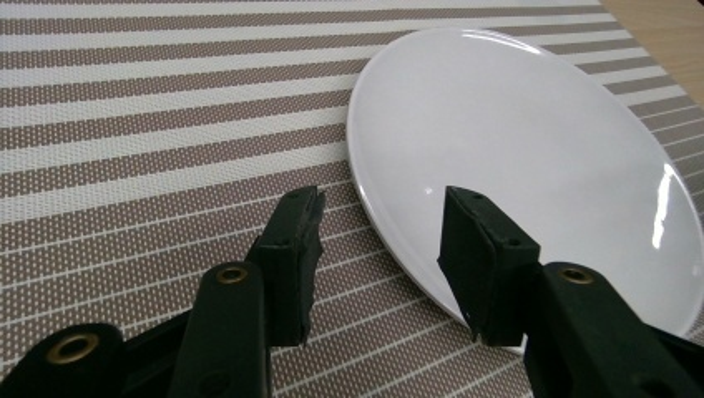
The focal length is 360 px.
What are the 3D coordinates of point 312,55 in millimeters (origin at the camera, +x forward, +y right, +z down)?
(212, -23, -85)

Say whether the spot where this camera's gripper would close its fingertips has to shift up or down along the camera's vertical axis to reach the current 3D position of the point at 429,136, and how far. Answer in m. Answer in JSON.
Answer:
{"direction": "up", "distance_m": 0.043}

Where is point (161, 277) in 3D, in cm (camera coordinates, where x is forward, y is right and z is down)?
(13.7, -7.3, 3.0)

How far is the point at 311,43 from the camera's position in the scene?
8.53 inches

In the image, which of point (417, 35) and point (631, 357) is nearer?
point (631, 357)

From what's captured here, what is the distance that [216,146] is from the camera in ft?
0.553

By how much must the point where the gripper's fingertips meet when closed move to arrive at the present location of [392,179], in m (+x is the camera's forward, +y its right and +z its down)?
(0.065, 0.010, -0.017)

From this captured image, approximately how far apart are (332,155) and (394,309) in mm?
80

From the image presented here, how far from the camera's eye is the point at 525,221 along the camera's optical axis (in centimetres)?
19.1

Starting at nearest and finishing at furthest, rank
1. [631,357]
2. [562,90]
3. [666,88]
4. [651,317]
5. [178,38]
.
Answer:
1. [631,357]
2. [651,317]
3. [178,38]
4. [562,90]
5. [666,88]

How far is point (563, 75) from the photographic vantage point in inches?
9.44

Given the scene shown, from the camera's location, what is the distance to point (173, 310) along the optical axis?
133mm

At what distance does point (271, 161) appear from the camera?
0.172 meters

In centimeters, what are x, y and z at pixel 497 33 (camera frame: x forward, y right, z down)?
(23.7, 9.6, -10.9)

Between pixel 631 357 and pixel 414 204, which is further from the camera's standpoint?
pixel 414 204

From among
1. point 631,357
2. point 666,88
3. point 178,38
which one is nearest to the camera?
point 631,357

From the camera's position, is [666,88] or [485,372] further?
[666,88]

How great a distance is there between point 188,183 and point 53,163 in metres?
0.053

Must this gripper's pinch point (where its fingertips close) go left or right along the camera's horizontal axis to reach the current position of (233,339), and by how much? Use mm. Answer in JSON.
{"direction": "left", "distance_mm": 27}

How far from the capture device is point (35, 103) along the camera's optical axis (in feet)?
0.516

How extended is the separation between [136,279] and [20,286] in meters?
0.036

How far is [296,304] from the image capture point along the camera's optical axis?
0.075m

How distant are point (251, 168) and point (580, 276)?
0.137 m

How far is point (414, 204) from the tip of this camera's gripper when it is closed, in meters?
0.066

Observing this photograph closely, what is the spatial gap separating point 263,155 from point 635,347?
153 millimetres

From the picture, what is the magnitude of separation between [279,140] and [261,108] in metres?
0.021

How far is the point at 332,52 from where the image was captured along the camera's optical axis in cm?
21.8
